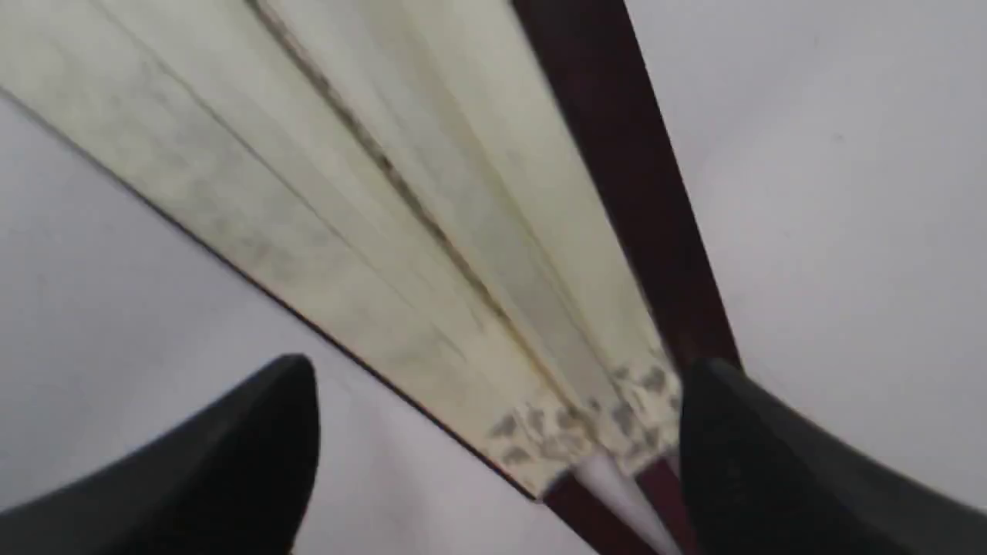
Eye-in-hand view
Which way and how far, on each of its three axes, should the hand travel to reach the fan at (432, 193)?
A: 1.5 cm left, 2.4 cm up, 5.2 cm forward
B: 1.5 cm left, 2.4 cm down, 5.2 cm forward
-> A
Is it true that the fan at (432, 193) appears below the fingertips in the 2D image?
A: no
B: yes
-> A
